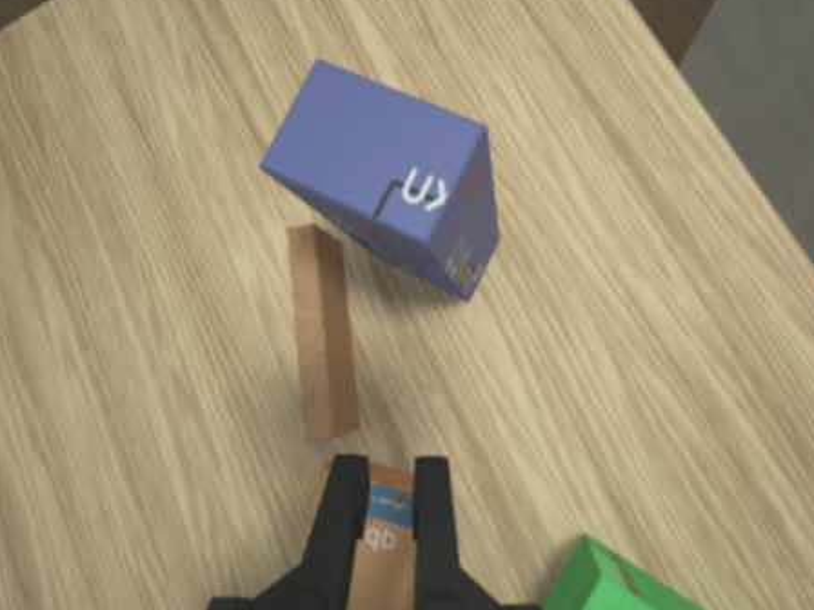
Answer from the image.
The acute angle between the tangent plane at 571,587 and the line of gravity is 0 degrees.
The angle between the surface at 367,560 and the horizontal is 0 degrees.
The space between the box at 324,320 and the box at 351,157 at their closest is 0.015 m.
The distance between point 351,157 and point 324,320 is 0.088 m.
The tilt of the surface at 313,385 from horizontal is 0 degrees.
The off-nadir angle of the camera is 14 degrees.
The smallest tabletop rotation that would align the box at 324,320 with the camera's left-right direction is 83 degrees.
